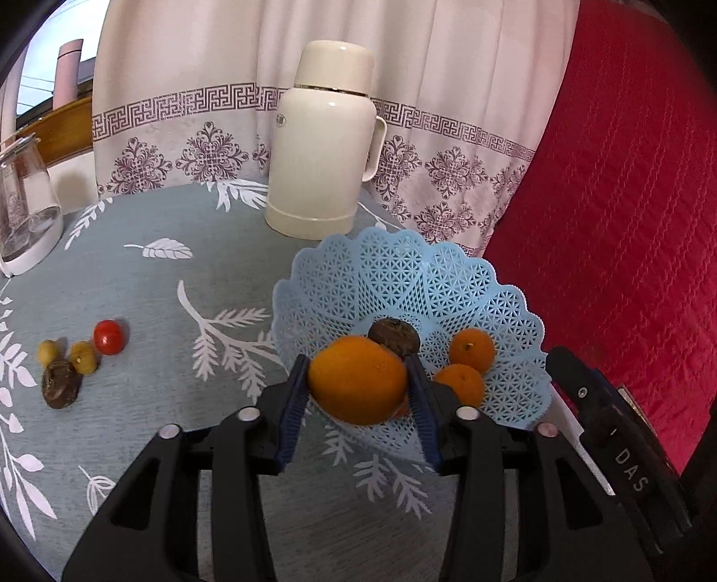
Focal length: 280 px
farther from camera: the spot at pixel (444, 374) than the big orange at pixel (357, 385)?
Yep
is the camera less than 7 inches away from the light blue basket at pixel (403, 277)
Nope
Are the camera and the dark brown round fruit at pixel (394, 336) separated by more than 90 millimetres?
Yep
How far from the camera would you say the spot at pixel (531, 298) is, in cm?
85.6 centimetres
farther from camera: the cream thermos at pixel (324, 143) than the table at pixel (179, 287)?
Yep
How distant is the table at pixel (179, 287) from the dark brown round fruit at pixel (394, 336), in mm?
202 millimetres
